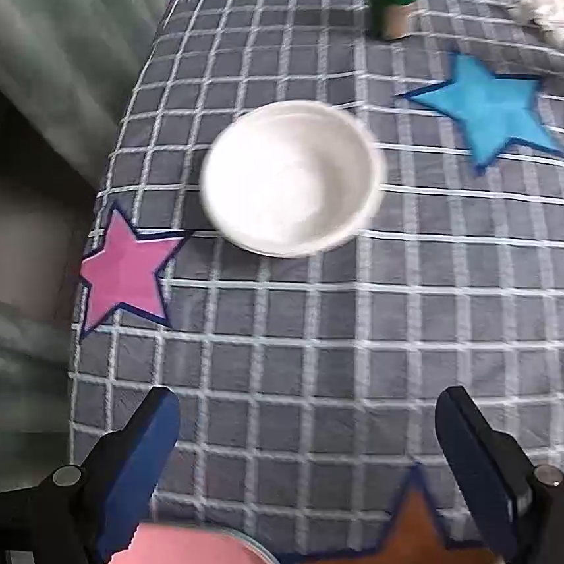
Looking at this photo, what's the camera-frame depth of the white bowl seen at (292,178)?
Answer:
314 mm
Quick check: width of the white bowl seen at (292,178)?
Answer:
132 mm
